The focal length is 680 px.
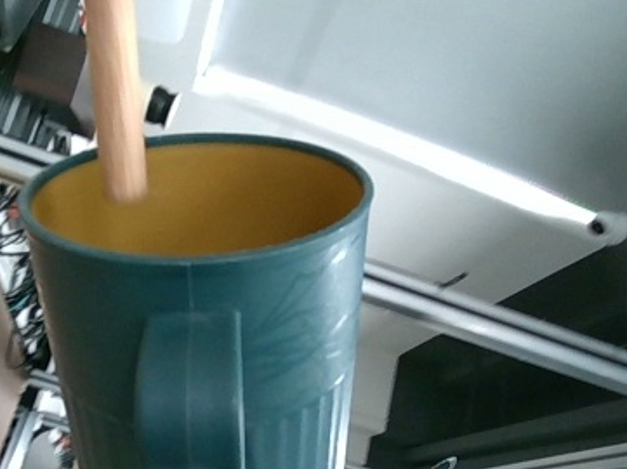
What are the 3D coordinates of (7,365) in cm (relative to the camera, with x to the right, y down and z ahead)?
(-69.0, 29.4, 143.9)

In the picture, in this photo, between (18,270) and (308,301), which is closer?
(308,301)

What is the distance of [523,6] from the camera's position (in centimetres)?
277.1

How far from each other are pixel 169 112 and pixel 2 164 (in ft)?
1.51

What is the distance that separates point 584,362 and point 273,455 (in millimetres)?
827

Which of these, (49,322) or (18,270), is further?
(18,270)

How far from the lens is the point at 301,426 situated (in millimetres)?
146

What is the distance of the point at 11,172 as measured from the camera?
2.358 ft

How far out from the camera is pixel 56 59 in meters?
0.77

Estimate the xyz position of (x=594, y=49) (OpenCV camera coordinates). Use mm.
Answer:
(1108, -724, 2874)

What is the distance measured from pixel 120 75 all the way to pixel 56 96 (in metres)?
0.68

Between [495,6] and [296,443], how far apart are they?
9.482 ft

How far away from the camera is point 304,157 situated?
18.1 cm

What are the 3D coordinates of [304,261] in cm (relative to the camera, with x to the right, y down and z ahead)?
(-0.2, 0.5, 13.0)

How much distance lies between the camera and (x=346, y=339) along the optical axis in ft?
0.49

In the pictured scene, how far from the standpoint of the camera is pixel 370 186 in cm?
15.3

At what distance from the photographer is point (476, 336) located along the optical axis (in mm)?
850

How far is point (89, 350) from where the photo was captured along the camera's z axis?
132 millimetres

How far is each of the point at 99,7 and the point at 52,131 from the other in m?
0.84
